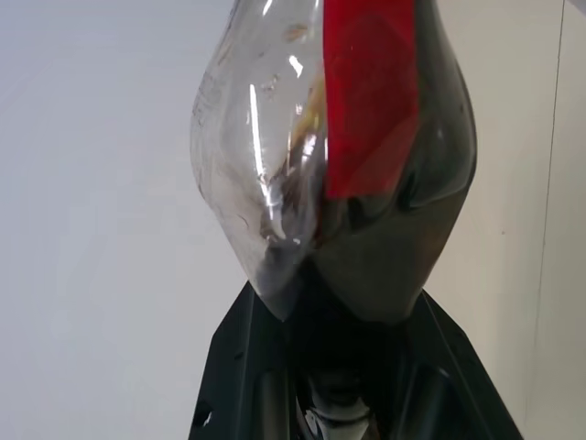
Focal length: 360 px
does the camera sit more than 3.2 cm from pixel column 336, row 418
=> Yes.
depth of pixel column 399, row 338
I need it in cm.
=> 6.8
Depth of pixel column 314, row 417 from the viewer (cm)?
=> 7.6
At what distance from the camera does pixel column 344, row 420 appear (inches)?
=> 2.9
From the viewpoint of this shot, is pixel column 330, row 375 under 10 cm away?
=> Yes.
